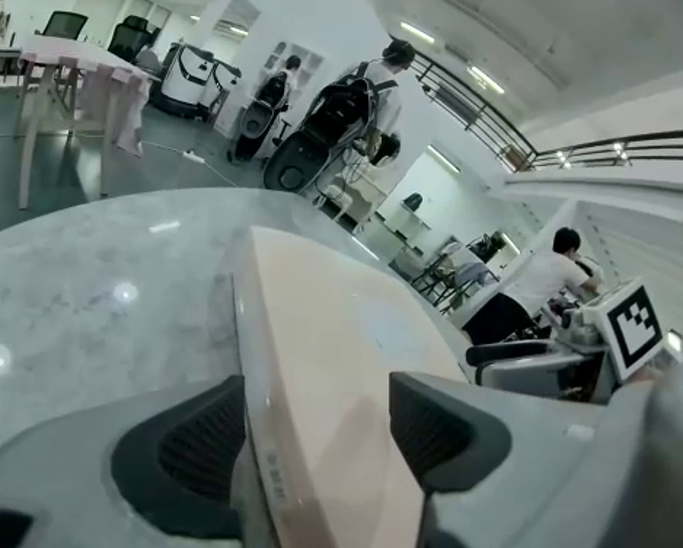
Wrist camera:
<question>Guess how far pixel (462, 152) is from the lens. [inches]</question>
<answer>154.0 inches</answer>
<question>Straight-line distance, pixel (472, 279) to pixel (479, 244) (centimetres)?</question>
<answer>57.6 centimetres</answer>
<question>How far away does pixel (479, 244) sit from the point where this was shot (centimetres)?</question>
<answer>205.6 centimetres</answer>
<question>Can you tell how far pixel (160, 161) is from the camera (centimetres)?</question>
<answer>138.0 centimetres</answer>
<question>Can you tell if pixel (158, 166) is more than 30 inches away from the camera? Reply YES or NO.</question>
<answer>YES</answer>
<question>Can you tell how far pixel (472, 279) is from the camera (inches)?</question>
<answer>67.4 inches</answer>
